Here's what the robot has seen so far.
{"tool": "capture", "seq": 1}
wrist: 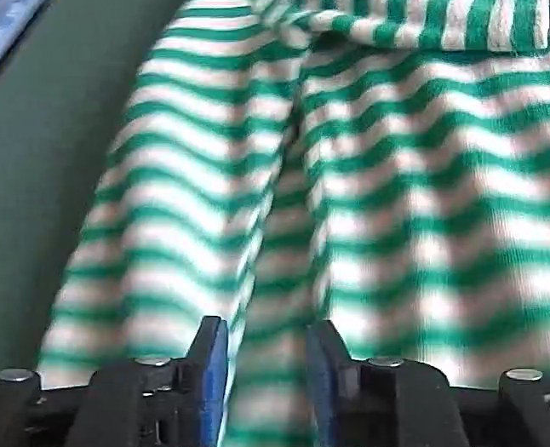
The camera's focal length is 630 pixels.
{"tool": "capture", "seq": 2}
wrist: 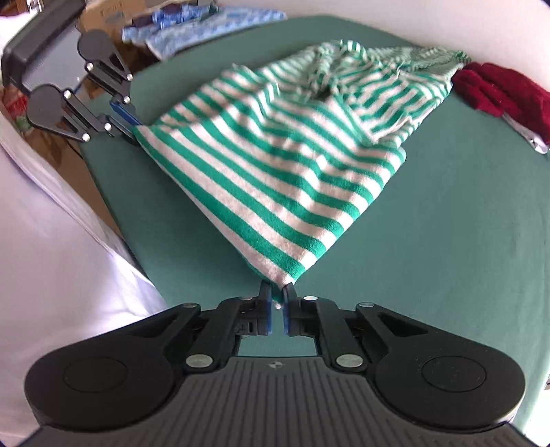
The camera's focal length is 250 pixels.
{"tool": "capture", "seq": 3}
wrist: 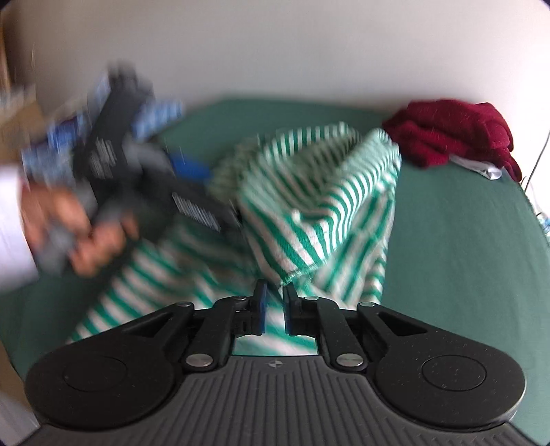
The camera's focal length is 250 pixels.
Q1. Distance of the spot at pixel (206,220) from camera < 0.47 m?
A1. Yes.

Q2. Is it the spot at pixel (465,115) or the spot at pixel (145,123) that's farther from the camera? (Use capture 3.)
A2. spot at pixel (145,123)

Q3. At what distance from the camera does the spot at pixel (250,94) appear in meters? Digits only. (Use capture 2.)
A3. 0.234

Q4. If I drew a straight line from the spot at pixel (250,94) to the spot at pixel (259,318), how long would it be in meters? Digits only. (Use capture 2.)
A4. 0.221

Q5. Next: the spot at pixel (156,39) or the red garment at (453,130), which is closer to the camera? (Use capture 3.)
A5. red garment at (453,130)

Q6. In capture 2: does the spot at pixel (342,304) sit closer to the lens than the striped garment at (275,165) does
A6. Yes.

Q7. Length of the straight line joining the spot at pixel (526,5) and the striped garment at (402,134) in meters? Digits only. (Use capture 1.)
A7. 0.067

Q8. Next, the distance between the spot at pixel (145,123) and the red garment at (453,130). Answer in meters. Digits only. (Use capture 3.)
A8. 0.682

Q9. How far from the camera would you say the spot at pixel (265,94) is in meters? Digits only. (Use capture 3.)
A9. 0.612

